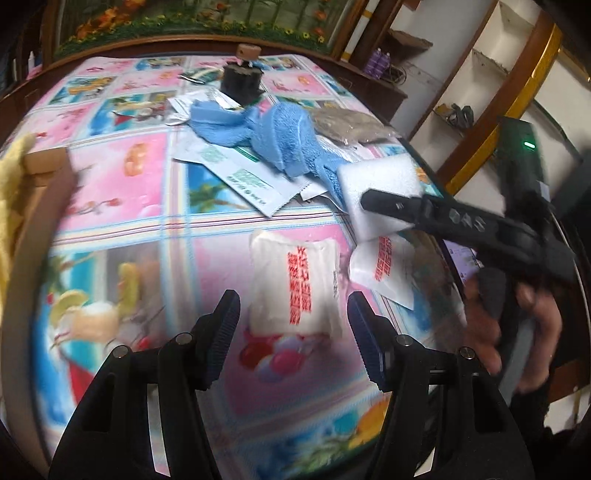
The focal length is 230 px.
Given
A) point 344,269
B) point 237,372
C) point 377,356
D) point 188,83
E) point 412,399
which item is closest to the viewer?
point 412,399

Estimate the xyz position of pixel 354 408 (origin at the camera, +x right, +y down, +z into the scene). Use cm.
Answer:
(4.1, 11.0, 11.8)

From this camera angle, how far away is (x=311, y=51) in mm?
1035

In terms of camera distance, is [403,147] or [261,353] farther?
[403,147]

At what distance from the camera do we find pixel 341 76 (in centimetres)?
115.0

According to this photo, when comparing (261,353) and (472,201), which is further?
(472,201)

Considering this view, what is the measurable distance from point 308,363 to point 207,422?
0.238ft

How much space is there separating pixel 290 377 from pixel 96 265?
0.487 ft

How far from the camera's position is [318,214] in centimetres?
20.3

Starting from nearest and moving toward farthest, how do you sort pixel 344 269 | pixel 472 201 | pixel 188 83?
pixel 344 269
pixel 188 83
pixel 472 201

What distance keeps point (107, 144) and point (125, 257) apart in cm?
15.5

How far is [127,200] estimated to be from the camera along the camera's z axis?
14.9 centimetres

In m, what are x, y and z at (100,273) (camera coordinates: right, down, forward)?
(-0.129, 0.020, 0.112)

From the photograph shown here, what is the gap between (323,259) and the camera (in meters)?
0.169

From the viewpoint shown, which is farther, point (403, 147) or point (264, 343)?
point (403, 147)

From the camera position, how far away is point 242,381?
11.1cm

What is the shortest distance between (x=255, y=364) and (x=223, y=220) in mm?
105

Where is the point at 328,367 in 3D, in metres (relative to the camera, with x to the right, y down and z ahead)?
(0.023, 0.081, 0.130)

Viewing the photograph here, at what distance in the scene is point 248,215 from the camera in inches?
7.00

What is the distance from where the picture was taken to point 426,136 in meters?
1.100

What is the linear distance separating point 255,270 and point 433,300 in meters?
0.174

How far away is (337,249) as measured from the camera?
0.184 m

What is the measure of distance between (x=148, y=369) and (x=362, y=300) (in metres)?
0.098
